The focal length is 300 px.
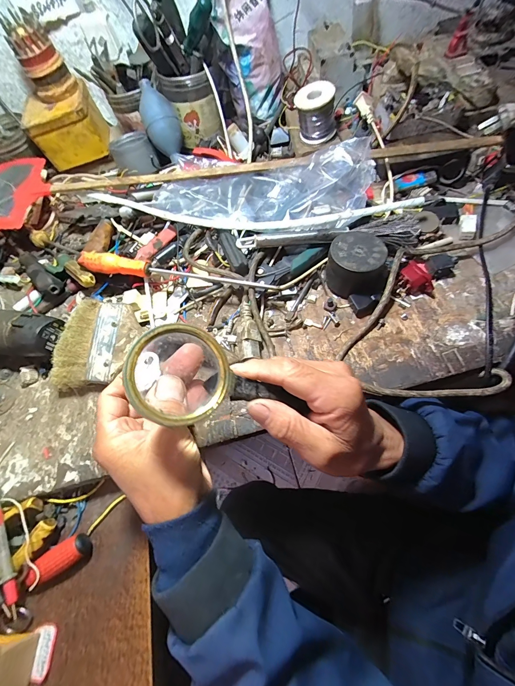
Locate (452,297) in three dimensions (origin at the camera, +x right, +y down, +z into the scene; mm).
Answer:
(212, -50, 324)

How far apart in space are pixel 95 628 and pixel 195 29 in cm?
64.7

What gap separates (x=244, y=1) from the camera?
1.287 ft

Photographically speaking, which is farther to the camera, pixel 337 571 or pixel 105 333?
pixel 337 571

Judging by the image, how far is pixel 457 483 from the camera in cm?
29.8

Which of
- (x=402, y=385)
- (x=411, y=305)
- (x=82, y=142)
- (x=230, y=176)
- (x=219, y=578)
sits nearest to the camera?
(x=219, y=578)

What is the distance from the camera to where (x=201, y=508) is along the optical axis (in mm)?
227

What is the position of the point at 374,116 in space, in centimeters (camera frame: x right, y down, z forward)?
(15.8, -30.6, 40.4)

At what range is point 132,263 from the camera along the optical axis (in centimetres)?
34.5

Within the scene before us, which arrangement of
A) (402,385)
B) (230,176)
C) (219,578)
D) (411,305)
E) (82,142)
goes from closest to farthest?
(219,578) < (402,385) < (411,305) < (230,176) < (82,142)

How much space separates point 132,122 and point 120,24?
4.75 inches

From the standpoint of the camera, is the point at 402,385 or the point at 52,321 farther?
the point at 52,321

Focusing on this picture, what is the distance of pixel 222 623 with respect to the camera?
0.20m

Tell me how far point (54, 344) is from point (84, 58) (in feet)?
1.47

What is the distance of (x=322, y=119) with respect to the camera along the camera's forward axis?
1.312 feet

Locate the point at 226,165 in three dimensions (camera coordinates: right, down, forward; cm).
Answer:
(-4.1, -23.6, 39.8)

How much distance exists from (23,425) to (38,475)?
6.1 centimetres

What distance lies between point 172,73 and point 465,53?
1.356 feet

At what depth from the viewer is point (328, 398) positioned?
20.4 centimetres

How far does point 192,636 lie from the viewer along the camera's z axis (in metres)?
0.20

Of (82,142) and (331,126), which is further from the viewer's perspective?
(82,142)

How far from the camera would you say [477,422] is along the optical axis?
306 millimetres

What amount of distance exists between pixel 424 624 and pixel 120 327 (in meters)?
0.49
